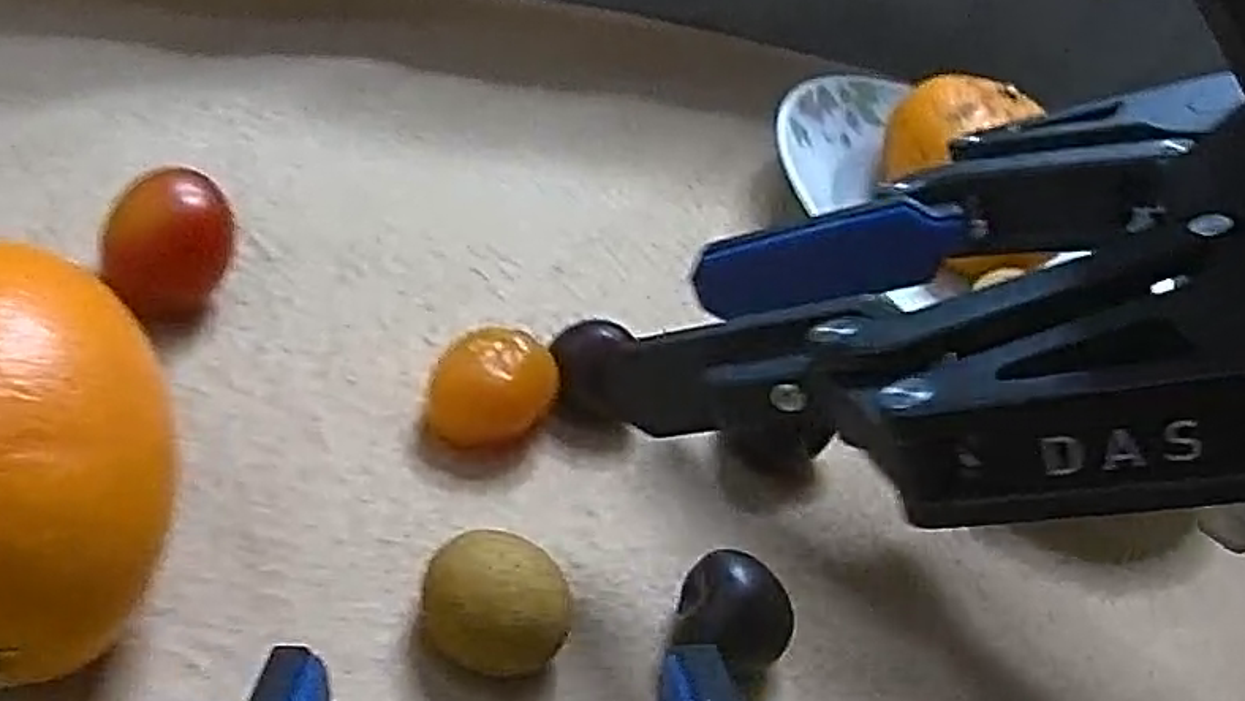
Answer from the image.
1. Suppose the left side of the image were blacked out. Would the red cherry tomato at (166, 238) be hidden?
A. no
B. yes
B
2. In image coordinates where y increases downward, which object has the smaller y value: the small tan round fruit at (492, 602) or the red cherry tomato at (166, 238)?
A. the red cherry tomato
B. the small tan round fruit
A
